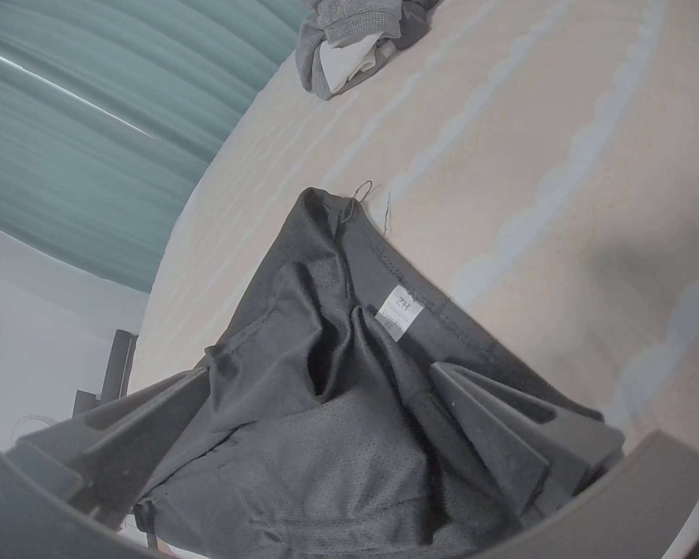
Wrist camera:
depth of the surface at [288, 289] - 6.1 inches
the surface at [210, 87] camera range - 38.1 inches
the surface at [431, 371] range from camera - 3.7 inches
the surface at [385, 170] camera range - 6.4 inches
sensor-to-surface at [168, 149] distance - 44.9 inches
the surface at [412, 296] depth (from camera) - 4.8 inches
